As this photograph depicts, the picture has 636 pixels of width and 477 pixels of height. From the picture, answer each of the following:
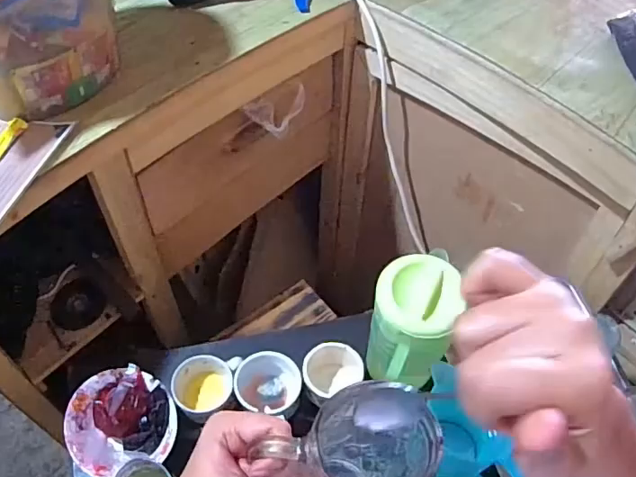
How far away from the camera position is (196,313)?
41.98 inches

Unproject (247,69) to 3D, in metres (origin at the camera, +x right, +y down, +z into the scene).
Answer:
(-0.100, -0.246, 0.775)

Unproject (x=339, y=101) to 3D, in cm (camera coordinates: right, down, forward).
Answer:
(4.1, -25.5, 101.4)

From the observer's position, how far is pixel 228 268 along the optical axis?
1.100 metres

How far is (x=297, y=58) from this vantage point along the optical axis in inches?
32.80

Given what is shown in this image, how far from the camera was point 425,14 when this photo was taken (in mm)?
826

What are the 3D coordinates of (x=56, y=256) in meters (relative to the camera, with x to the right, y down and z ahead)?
(-0.458, 0.028, 0.901)

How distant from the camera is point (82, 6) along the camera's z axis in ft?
1.937

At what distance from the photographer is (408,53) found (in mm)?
871

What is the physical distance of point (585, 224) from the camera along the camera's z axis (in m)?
0.793

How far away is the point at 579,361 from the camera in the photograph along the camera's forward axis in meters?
0.190

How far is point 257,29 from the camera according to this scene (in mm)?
779
